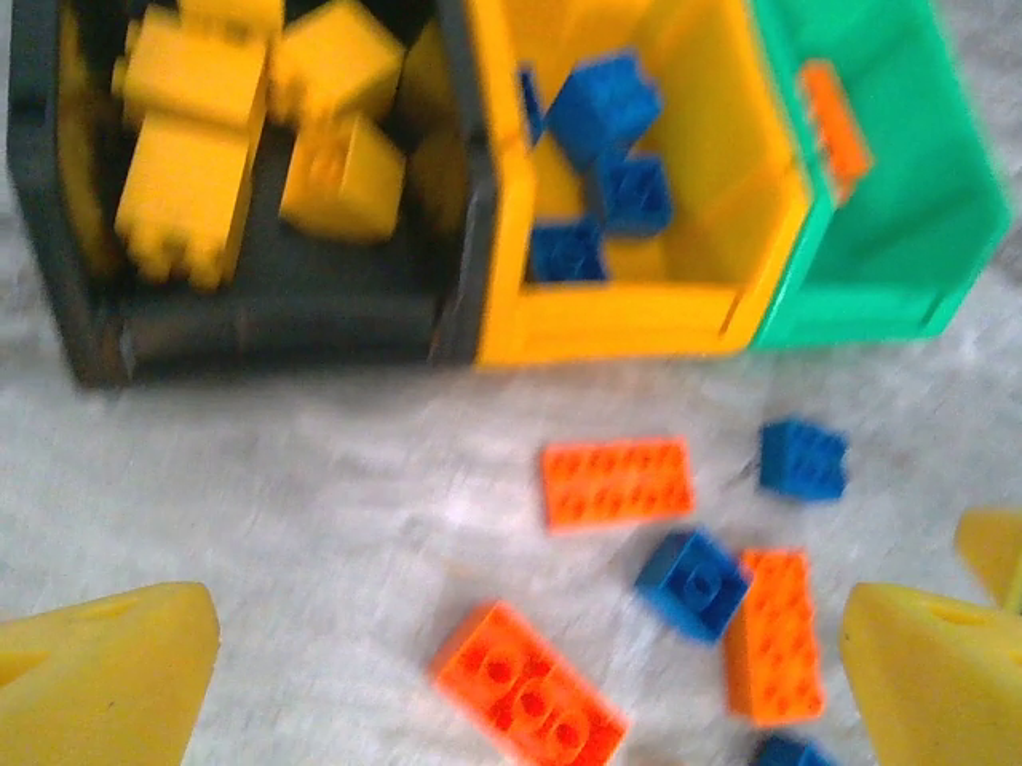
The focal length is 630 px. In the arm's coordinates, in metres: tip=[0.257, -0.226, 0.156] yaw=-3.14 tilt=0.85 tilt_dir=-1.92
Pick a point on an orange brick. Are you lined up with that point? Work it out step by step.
Orange brick: pixel (527, 688)
Going straight down, the gripper lands at: (381, 609)
Error right in the picture ≈ 0.046 m
Error up in the picture ≈ -0.025 m
Picture right, in the arm's axes = (cos(yaw), sin(yaw)) = (cos(-3.14), sin(-3.14)) = (-1.000, -0.002)
Picture up, in the arm's axes = (-sin(yaw), cos(yaw)) = (0.002, -1.000)
Move = error right * picture right + error up * picture up = 0.046 * (-1.000, -0.002) + (-0.025) * (0.002, -1.000) = (-0.046, 0.025) m
New position = tip + move = (0.257, -0.226) + (-0.046, 0.025) = (0.211, -0.201) m
Length of the move = sqrt((-0.046)^2 + 0.025^2) = 0.052 m
Lined up (within 0.02 m)? 0.052 >= 0.02, so no
